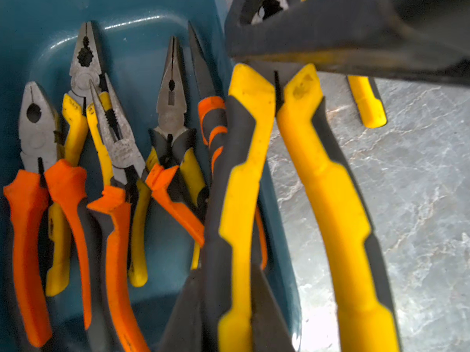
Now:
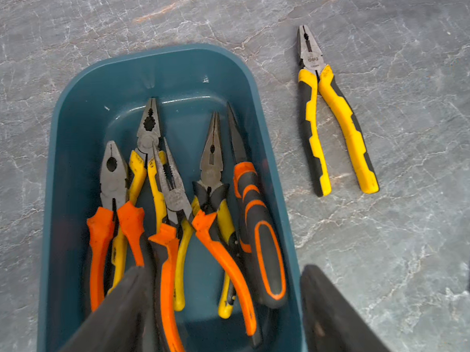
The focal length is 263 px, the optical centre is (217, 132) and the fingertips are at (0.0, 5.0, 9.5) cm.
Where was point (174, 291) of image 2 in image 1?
[130, 265]
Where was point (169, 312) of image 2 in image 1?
[119, 295]
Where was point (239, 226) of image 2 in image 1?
[210, 180]
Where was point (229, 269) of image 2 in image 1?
[195, 235]
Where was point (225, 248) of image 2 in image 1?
[191, 209]
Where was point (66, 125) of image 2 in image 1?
out of view
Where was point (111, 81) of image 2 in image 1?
out of view
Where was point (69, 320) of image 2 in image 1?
out of view
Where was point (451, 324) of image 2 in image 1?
[467, 273]
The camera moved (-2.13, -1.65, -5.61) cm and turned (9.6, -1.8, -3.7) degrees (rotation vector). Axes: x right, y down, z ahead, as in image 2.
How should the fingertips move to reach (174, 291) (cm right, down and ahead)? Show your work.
Match in image 1: (130, 265)
Lens distortion: small
Corrected for the turn = (130, 265) rotated by (-9.6, 1.8, 3.7) degrees = (120, 318)
Parallax in x = 120 - 174 = -54 px
Pixels from centre = 120 - 217 = -97 px
Depth = (focal length · move right - pixels from centre · move ahead) / parallax = (263 · (-2.13) - (-97) · (-5.61)) / (-54) = (-560.19 - 544.17) / (-54) = -1104.36 / (-54) = 20.5 cm
Right of the camera ≈ -3.4 cm
Down from the camera ≈ 11.7 cm
From the fingertips = (right, down, depth) - fingertips = (-3.4, 11.7, 20.5) - (0.0, 5.0, 9.5) = (-3.4, 6.7, 11.0) cm
Between the fingers? no
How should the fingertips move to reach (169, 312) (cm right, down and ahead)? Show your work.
Match in image 1: (119, 295)
Lens distortion: small
Corrected for the turn = (119, 295) rotated by (-9.6, 1.8, 3.7) degrees = (103, 353)
Parallax in x = 103 - 169 = -66 px
Pixels from centre = 103 - 217 = -114 px
Depth = (focal length · move right - pixels from centre · move ahead) / parallax = (263 · (-2.13) - (-114) · (-5.61)) / (-66) = (-560.19 - 639.54) / (-66) = -1199.73 / (-66) = 18.2 cm
Right of the camera ≈ -3.4 cm
Down from the camera ≈ 11.7 cm
From the fingertips = (right, down, depth) - fingertips = (-3.4, 11.7, 18.2) - (0.0, 5.0, 9.5) = (-3.4, 6.7, 8.7) cm
Between the fingers? no
